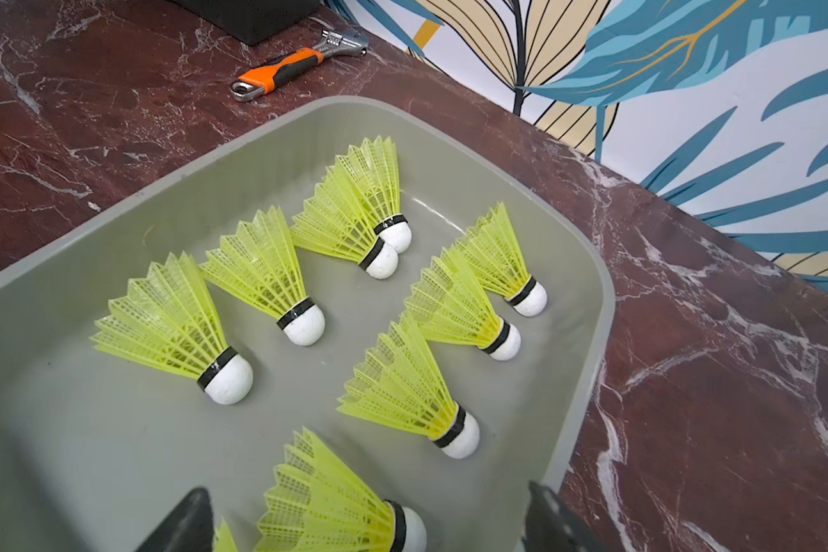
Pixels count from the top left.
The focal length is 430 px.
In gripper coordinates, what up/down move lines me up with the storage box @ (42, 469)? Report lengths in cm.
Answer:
It's 9 centimeters down.
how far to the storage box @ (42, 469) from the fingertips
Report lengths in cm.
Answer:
The storage box @ (42, 469) is 20 centimeters away.
